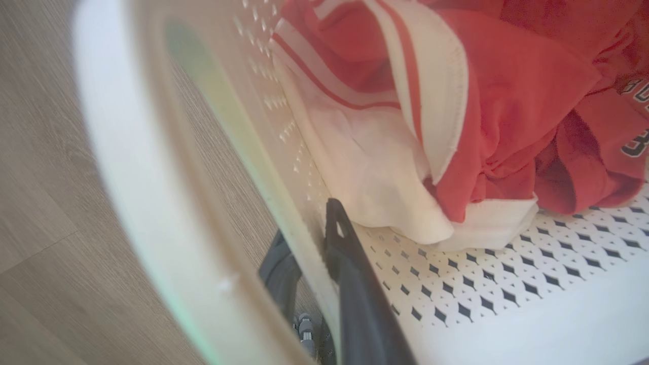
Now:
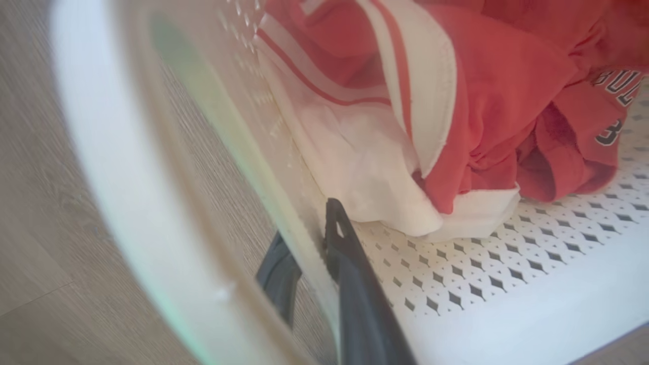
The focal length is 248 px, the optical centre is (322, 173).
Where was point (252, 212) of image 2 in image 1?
[247, 250]
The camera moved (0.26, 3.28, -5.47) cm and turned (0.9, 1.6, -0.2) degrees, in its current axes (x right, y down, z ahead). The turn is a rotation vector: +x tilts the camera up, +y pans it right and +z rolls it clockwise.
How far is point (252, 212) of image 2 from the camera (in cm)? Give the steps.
Same point in image 1: (247, 250)
Lens distortion: small
Without the rotation = (247, 250) rotated by (-0.9, -1.6, 0.2) degrees = (239, 255)
Disparity in y = 255 − 212 = 43 px
Pixels from centre = 255 − 173 = 82 px
Depth = (focal length × move down − pixels from centre × move ahead) / disparity = (248 × 3.28 − 82 × (-5.47)) / 43 = (813.44 − (-448.54)) / 43 = 1261.98 / 43 = 29.3 cm
